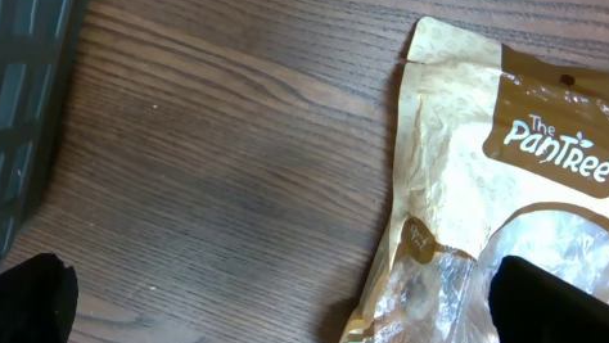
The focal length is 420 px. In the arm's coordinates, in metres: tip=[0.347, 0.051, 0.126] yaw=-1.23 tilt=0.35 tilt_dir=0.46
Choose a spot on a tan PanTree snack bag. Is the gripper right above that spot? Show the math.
Tan PanTree snack bag: pixel (537, 158)
Going straight down, the gripper lands at: (276, 168)
Offset right in the image ≈ 0.122 m
Offset up in the image ≈ 0.013 m
Image right, in the arm's axes = (cos(yaw), sin(yaw)) = (cos(-1.23), sin(-1.23)) = (0.334, -0.942)
Image up, in the arm's axes = (-sin(yaw), cos(yaw)) = (0.942, 0.334)
Move = offset right × image right + offset up × image up = 0.122 × (0.334, -0.942) + 0.013 × (0.942, 0.334) = (0.053, -0.111) m
Goal = tip + move = (0.347, 0.051) + (0.053, -0.111) = (0.400, -0.060) m
Distance to move = √(0.053² + (-0.111)²) = 0.123 m
Lined up (within 0.02 m)? 0.123 ≥ 0.02, so no
